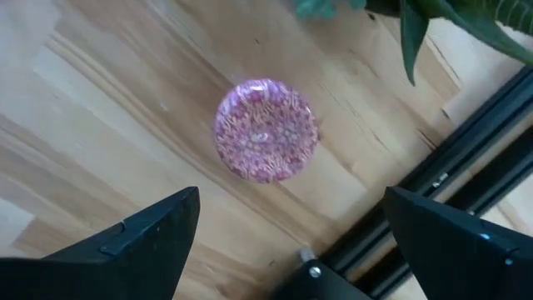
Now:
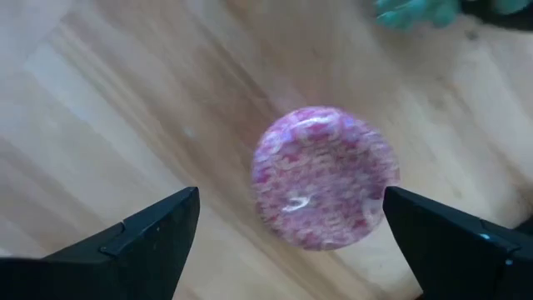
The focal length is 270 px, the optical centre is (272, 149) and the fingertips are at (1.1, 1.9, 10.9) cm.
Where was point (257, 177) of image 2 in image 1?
[217, 132]
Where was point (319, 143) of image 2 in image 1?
[256, 104]
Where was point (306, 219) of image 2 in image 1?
[255, 160]
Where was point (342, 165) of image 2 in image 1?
[275, 118]
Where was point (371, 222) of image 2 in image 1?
[301, 158]
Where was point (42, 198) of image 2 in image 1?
[58, 171]
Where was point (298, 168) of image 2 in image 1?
[245, 123]
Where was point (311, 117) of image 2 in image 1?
[249, 86]
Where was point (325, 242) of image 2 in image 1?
[271, 176]
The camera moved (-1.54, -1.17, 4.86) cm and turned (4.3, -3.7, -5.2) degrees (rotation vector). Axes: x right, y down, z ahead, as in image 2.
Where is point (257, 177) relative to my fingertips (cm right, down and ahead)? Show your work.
In image 1: (217, 132)
Lens distortion: small
With the camera's turn undone = (217, 132) rotated by (-4.3, 3.7, 5.2) degrees = (236, 148)
Disparity in y = 148 - 177 = -29 px
Pixels from centre = 148 - 149 = -1 px
Depth = (focal length * move down - pixels from centre * move ahead) / disparity = (270 * (-1.17) - (-1) * 4.86) / (-29) = (-315.9 - (-4.86)) / (-29) = -311.04 / (-29) = 10.7 cm
Right of the camera = (x - centre x) * depth / focal length = (257 - 272) * 10.7 / 270 = -0.6 cm
Down from the camera = (y - centre y) * depth / focal length = (177 - 149) * 10.7 / 270 = 1.1 cm
From the fingertips = (right, down, depth) - fingertips = (-0.6, 1.1, 10.7) - (1.1, 1.9, 10.9) = (-1.7, -0.8, -0.2) cm
Between the fingers? yes
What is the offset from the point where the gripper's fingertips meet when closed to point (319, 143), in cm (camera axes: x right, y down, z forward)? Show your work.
In image 1: (256, 104)
Lens distortion: small
With the camera's turn undone = (256, 104) rotated by (-4.3, 3.7, 5.2) degrees = (277, 124)
Disparity in x = 277 - 319 = -42 px
Pixels from centre = 277 - 272 = 5 px
Depth = (focal length * move right - pixels from centre * move ahead) / disparity = (270 * (-1.54) - 5 * 4.86) / (-42) = (-415.8 - 24.3) / (-42) = -440.1 / (-42) = 10.5 cm
Right of the camera = (x - centre x) * depth / focal length = (319 - 272) * 10.5 / 270 = 1.8 cm
Down from the camera = (y - centre y) * depth / focal length = (143 - 149) * 10.5 / 270 = -0.2 cm
From the fingertips = (right, down, depth) - fingertips = (1.8, -0.2, 10.5) - (1.1, 1.9, 10.9) = (0.7, -2.1, -0.4) cm
Between the fingers? no
